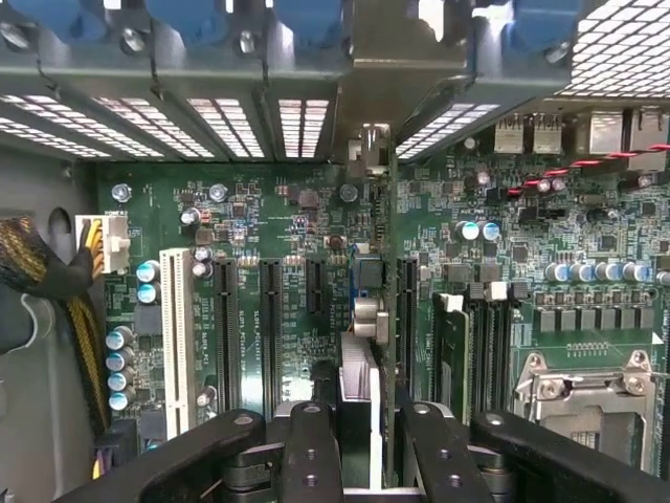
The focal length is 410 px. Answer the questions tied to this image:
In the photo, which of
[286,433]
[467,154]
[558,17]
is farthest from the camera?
[467,154]

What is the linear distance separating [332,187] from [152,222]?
8.2cm

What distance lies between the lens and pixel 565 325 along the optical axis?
19.6 cm

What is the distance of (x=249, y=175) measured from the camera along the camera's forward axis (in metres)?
0.185

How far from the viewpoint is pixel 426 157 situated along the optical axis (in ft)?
0.601

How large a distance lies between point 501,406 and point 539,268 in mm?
69

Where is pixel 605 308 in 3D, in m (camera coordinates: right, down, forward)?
(0.132, 0.025, 0.198)

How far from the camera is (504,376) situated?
198mm

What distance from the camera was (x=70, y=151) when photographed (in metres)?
0.152

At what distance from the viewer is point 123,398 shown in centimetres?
17.9

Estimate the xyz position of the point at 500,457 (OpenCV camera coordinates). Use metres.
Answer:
(0.039, 0.047, 0.095)

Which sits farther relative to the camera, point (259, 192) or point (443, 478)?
point (259, 192)

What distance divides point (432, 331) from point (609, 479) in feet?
0.397

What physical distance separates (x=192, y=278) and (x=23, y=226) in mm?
71

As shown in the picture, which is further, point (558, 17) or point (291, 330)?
point (291, 330)

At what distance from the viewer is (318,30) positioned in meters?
0.073

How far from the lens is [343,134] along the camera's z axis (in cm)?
13.0

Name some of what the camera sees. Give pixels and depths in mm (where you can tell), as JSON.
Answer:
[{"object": "motherboard", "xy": [292, 242], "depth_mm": 188}, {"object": "gpu", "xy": [361, 346]}]
